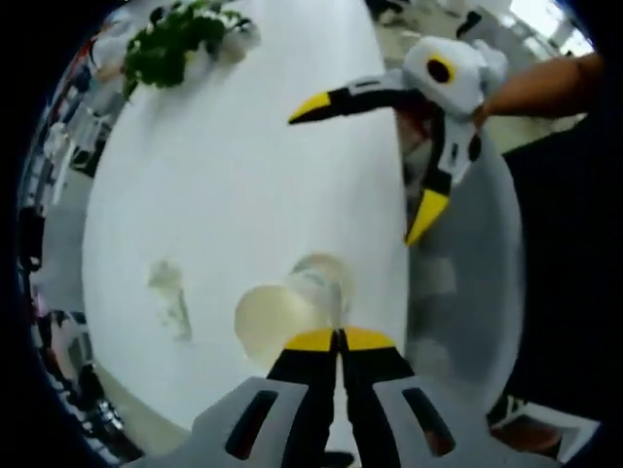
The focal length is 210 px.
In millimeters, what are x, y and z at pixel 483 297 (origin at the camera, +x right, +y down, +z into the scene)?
(207, 80, 223)

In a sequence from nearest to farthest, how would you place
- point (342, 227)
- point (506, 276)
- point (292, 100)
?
1. point (506, 276)
2. point (342, 227)
3. point (292, 100)

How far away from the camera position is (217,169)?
35.3 centimetres

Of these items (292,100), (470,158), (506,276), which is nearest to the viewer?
(470,158)

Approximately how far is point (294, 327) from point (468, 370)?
266mm

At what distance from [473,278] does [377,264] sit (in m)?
0.153

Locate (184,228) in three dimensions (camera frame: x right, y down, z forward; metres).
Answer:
(-0.300, -0.023, 0.340)

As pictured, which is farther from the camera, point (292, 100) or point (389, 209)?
point (292, 100)

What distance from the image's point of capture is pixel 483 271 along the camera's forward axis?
232mm

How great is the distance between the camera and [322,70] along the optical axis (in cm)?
38.0

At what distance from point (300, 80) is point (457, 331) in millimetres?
586

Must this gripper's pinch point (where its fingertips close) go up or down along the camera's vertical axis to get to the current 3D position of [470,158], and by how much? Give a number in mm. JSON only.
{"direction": "up", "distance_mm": 127}

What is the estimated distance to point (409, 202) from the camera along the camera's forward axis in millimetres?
337

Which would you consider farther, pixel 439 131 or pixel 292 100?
pixel 292 100

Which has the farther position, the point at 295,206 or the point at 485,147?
the point at 295,206

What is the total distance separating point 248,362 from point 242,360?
0.47 inches

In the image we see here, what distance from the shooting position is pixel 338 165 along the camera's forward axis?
0.344 metres

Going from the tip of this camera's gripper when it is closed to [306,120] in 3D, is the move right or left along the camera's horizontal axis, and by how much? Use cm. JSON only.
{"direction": "left", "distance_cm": 2.4}

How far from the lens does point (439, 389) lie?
226 millimetres

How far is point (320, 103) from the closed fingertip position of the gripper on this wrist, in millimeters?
188

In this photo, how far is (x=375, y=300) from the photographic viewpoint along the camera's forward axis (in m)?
0.314

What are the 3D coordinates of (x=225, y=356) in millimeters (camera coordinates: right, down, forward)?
(-203, 219, 307)

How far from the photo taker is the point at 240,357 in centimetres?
30.7

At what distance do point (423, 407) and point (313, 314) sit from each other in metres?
0.076

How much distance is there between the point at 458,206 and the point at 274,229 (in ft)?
0.988

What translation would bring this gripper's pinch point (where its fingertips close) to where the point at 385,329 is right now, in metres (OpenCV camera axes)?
(0.088, 0.094, 0.183)

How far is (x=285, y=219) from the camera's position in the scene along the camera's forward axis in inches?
13.17
